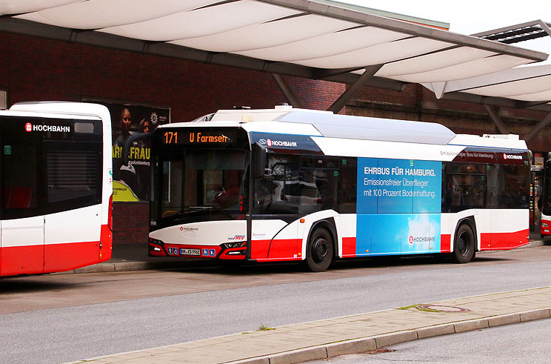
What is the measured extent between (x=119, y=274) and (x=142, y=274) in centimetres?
47

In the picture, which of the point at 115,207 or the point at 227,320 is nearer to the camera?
the point at 227,320

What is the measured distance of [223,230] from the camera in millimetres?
17555

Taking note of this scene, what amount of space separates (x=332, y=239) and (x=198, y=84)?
8.96 metres

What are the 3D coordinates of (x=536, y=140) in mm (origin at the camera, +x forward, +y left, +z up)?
(40914, -11783, 1870)

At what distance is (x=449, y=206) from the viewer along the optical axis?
22266 millimetres

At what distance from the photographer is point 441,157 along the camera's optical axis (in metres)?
22.1

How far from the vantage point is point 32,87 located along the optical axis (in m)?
22.5

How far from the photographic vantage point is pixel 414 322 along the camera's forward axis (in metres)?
11.0

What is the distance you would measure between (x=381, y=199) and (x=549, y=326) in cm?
910

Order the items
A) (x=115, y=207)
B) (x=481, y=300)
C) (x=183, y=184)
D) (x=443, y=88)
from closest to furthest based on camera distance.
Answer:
1. (x=481, y=300)
2. (x=183, y=184)
3. (x=115, y=207)
4. (x=443, y=88)

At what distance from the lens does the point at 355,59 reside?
83.0ft

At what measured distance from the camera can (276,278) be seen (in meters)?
17.8

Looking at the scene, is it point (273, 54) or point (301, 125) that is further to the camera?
point (273, 54)

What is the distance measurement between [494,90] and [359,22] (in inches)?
502

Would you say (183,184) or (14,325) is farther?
(183,184)

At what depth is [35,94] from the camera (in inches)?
890

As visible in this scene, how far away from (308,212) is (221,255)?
7.33 ft

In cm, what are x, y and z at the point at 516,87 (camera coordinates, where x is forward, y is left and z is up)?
(3148, -837, 329)

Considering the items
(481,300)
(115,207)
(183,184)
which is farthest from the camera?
(115,207)

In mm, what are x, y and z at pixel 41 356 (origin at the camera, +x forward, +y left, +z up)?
(8968, 2272, -1694)

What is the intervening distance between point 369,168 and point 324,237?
2034 millimetres

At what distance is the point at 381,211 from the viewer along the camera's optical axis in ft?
67.2
